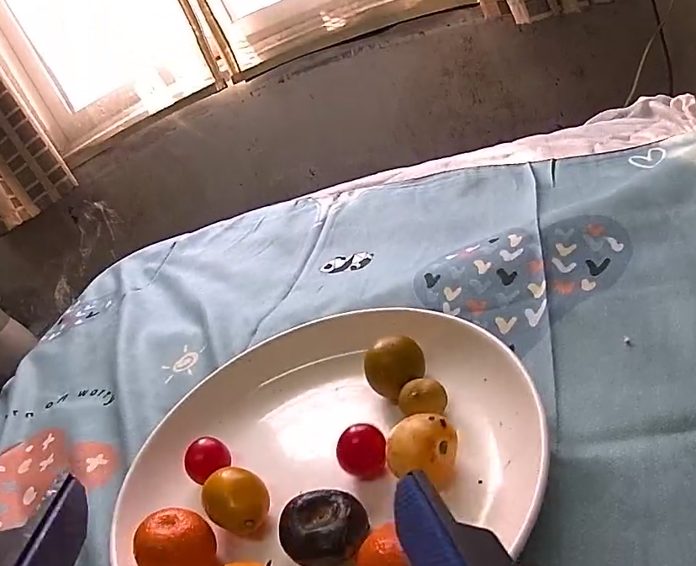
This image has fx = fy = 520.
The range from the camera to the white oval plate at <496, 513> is 22.4 centimeters.
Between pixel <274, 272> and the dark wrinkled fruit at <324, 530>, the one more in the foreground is the dark wrinkled fruit at <324, 530>.
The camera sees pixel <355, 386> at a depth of 34.1 centimeters.
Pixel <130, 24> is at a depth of 101.3 centimeters.
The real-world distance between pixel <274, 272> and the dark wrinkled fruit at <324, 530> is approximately 34.3 centimeters.
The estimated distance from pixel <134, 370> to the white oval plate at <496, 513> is 34.1 centimeters.
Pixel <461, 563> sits 8.2 centimeters from the camera.
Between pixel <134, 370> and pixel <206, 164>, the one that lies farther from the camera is pixel <206, 164>.
